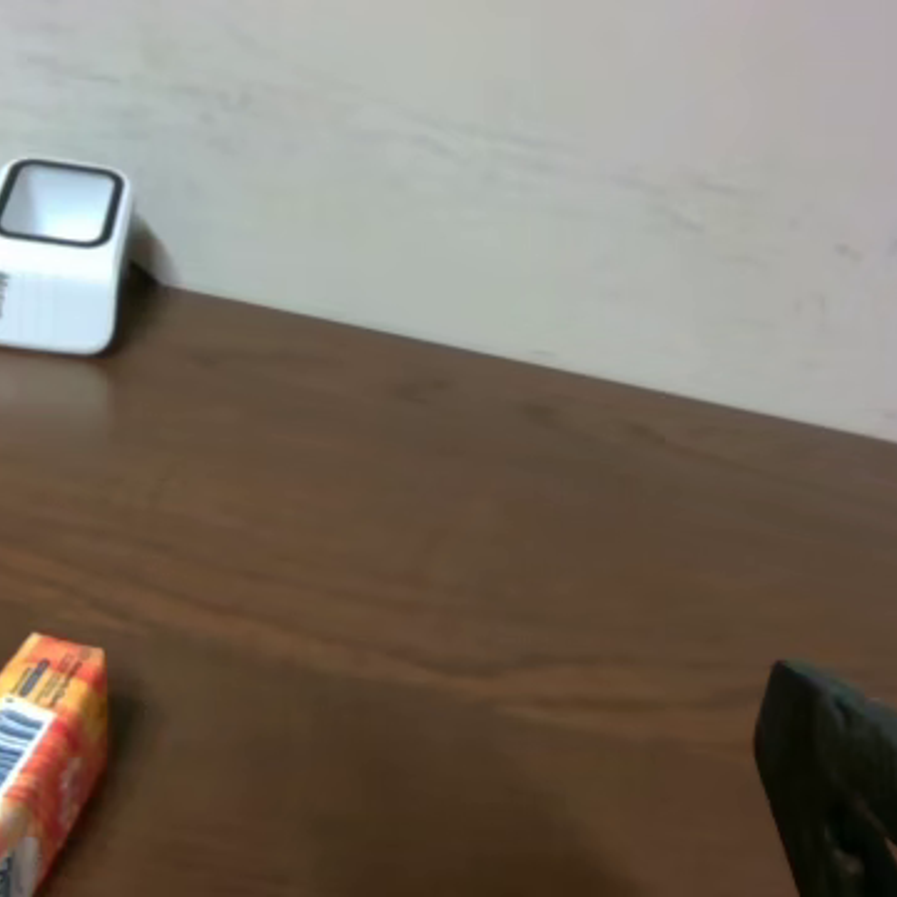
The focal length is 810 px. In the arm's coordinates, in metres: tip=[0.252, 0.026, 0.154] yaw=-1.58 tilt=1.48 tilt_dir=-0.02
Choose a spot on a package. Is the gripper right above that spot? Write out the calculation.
Package: pixel (33, 733)
Where the gripper would land: below the image
Offset right in the image ≈ -0.067 m
Offset up in the image ≈ 0.082 m
Image right, in the arm's axes = (cos(yaw), sin(yaw)) = (cos(-1.58), sin(-1.58)) = (-0.009, -1.000)
Image up, in the arm's axes = (-sin(yaw), cos(yaw)) = (1.000, -0.009)
Move = offset right × image right + offset up × image up = -0.067 × (-0.009, -1.000) + 0.082 × (1.000, -0.009) = (0.083, 0.066) m
Goal = tip + move = (0.252, 0.026) + (0.083, 0.066) = (0.335, 0.092) m
Length of the move = √(0.083² + 0.066²) = 0.106 m
Lined up (within 0.02 m)? 0.106 ≥ 0.02, so no
